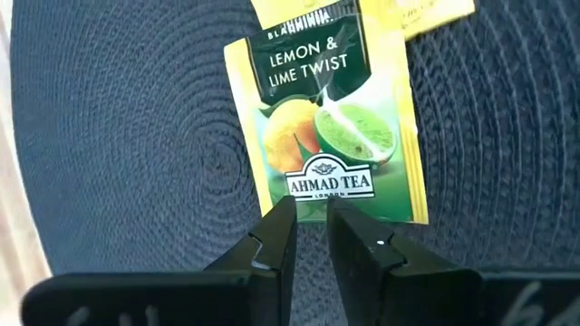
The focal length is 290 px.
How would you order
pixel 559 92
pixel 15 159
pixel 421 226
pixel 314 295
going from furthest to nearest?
pixel 15 159 → pixel 314 295 → pixel 421 226 → pixel 559 92

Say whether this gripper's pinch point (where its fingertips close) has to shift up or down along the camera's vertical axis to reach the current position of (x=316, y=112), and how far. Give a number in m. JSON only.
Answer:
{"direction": "up", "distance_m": 0.036}

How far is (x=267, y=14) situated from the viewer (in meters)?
0.11

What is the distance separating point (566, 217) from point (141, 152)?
0.18 meters

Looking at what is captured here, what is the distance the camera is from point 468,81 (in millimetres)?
88

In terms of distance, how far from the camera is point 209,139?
13.6 cm

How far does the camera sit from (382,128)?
0.313 feet

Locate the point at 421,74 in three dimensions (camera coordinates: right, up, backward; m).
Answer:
(0.043, 0.028, -0.094)

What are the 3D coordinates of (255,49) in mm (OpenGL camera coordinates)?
(-12, 42, -110)

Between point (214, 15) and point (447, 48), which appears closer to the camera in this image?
point (447, 48)

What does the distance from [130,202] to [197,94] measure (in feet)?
0.26

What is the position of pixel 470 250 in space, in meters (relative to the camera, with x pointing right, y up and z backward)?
(0.060, -0.029, -0.095)

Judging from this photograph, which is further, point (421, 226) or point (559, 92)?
point (421, 226)

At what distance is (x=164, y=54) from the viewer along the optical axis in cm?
14.2

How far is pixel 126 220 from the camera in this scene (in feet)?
0.57

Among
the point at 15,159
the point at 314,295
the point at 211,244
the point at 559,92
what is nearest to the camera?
the point at 559,92

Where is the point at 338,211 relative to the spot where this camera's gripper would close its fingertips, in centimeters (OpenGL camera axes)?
(0.5, 0.3, 1.7)

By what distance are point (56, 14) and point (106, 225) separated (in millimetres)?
134

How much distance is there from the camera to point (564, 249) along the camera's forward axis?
0.276 ft

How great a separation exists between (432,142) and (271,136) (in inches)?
2.22

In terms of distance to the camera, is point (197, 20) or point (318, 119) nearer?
point (318, 119)

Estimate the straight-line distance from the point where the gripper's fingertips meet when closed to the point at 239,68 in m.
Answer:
0.06

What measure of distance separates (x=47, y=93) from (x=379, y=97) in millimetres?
217

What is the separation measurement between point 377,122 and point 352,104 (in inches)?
0.40

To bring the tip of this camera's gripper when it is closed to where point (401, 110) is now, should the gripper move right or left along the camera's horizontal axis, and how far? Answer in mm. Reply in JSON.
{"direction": "right", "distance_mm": 26}

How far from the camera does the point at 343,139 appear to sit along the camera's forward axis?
10.1 cm

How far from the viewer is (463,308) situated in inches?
1.56
